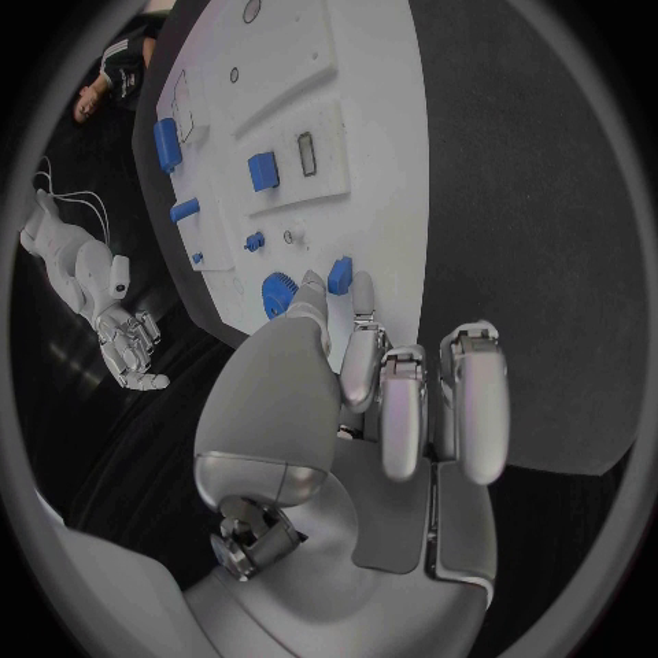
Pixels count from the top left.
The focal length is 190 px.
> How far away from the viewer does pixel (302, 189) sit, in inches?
Close to 4.8 in.
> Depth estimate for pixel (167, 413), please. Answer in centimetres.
About 67.8 cm from the camera.
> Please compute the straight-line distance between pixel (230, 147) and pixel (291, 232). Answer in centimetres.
The distance is about 10.6 cm.
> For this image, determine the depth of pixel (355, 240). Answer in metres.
Around 0.130 m.
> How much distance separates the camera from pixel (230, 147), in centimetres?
It's 13.5 cm away.
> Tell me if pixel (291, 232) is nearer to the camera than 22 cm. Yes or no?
yes
